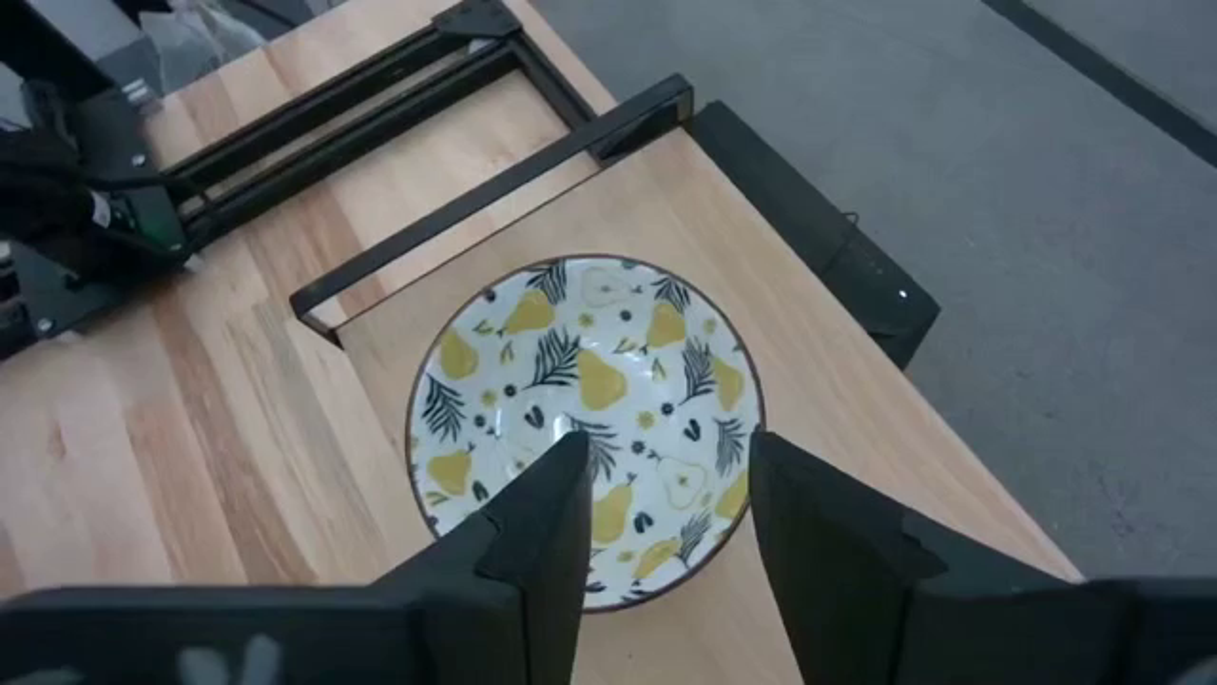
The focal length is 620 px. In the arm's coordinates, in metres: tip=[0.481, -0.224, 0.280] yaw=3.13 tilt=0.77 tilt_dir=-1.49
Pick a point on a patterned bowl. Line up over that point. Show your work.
Patterned bowl: pixel (590, 349)
Where the gripper would land: (668, 532)
Gap right in the picture ≈ -0.030 m
Gap up in the picture ≈ 0.073 m
Picture right, in the arm's axes = (cos(yaw), sin(yaw)) = (cos(3.13), sin(3.13)) = (-1.000, 0.012)
Picture up, in the arm's axes = (-sin(yaw), cos(yaw)) = (-0.012, -1.000)
Move = gap right · picture right + gap up · picture up = -0.030 · (-1.000, 0.012) + 0.073 · (-0.012, -1.000) = (0.029, -0.073) m
New position = tip + move = (0.481, -0.224) + (0.029, -0.073) = (0.510, -0.297) m
Distance to move = √(0.029² + (-0.073)²) = 0.079 m
Lined up before the move (within 0.02 m)? 0.079 ≥ 0.02, so no
